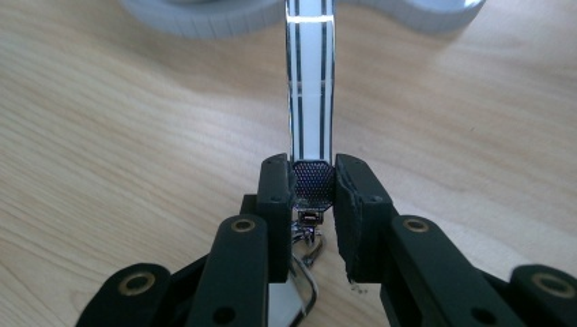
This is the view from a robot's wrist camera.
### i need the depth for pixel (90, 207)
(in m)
0.153

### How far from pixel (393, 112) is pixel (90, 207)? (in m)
0.167

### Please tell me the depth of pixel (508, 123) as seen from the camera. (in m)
0.151

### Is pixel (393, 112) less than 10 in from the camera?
Yep

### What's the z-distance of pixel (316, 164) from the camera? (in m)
0.098

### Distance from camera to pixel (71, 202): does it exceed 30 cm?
Nope

